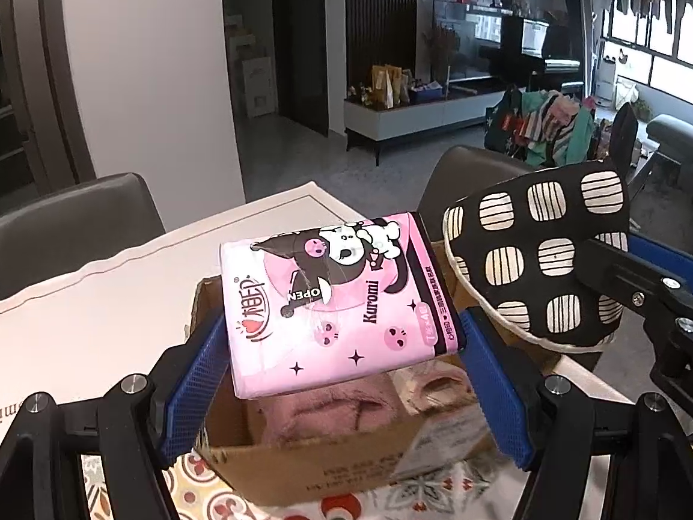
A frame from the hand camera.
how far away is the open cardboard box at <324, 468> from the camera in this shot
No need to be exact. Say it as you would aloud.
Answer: nineteen centimetres
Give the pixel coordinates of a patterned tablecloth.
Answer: <48, 335>
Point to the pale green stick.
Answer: no pale green stick in this image
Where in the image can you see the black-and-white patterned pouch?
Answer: <535, 264>
